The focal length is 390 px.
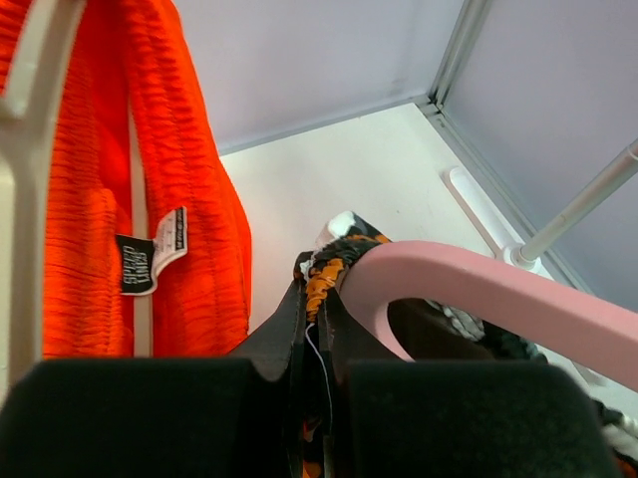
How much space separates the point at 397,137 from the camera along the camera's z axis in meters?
0.700

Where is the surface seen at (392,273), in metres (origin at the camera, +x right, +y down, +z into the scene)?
(0.023, 0.010, 0.125)

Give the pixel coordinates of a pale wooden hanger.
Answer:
(35, 149)

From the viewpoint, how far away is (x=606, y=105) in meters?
0.503

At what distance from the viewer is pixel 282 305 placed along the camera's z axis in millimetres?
117

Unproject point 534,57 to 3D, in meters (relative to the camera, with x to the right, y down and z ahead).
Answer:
(0.321, -0.278, 0.576)

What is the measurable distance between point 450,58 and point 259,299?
55.7 centimetres

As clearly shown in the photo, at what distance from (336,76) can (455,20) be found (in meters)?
0.228

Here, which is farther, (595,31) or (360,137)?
(360,137)

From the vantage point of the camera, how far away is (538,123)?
1.986ft

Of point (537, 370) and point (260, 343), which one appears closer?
point (537, 370)

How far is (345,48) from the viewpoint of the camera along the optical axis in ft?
1.988

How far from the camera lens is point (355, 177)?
2.126ft

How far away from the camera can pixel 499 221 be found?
0.607 m

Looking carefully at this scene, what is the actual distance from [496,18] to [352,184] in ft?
1.150

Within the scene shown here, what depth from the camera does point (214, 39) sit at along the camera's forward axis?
504 millimetres
